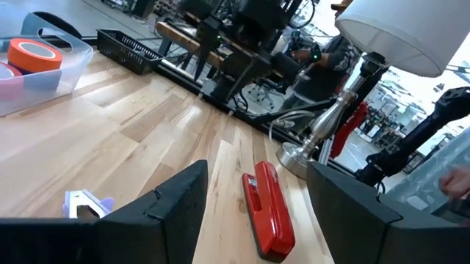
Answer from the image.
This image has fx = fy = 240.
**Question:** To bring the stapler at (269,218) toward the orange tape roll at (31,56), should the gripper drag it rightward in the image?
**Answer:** No

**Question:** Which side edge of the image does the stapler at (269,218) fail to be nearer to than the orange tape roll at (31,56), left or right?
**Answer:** Left

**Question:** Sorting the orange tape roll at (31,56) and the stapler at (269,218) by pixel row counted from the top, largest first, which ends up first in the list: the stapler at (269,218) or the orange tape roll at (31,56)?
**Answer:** The stapler

